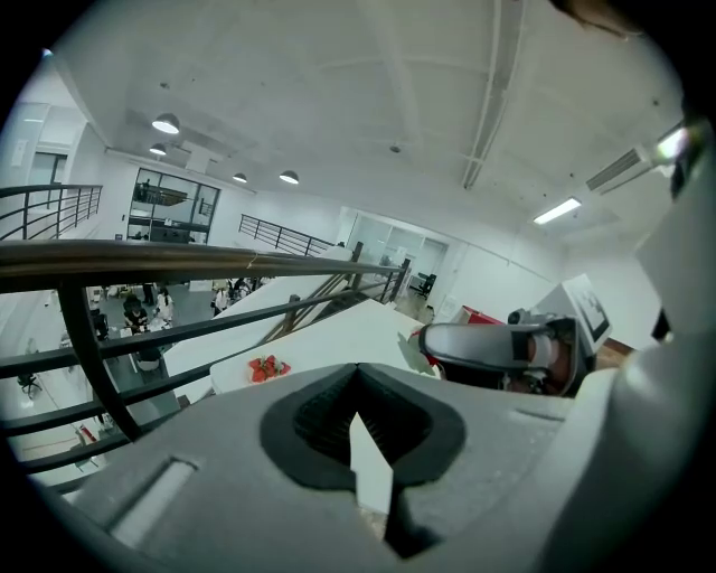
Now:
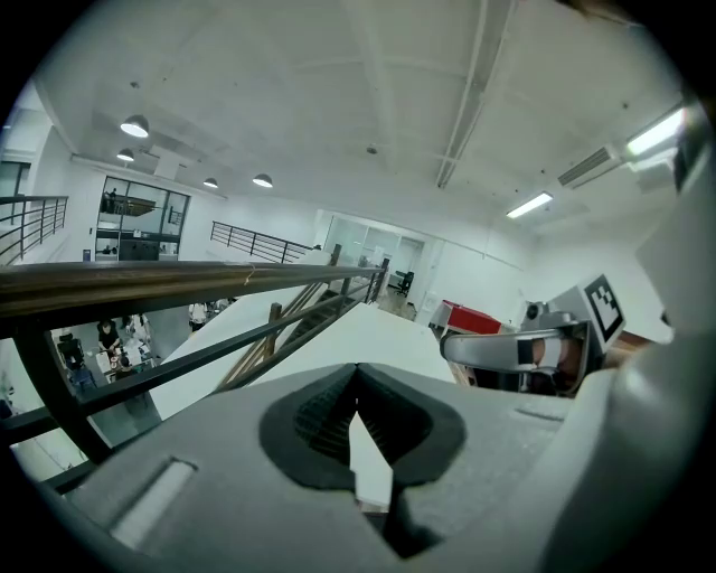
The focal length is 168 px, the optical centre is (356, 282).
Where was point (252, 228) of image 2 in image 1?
[278, 223]
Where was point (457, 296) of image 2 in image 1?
[477, 302]
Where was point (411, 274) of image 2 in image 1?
[433, 277]
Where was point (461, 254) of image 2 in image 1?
[485, 259]
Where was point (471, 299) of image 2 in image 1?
[491, 307]
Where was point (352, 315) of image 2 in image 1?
[358, 309]
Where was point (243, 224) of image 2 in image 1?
[270, 218]
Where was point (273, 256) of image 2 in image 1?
[297, 251]
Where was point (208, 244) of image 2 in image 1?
[236, 235]
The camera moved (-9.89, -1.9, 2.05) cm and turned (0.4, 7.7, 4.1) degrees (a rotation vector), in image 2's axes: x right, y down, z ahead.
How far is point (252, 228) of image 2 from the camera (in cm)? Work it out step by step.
In image 1: (278, 223)
Lens distortion: too large to triangulate
Depth: about 574.0 cm
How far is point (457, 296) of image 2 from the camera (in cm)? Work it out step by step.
In image 1: (477, 302)
Lens distortion: too large to triangulate
Depth: about 393.4 cm
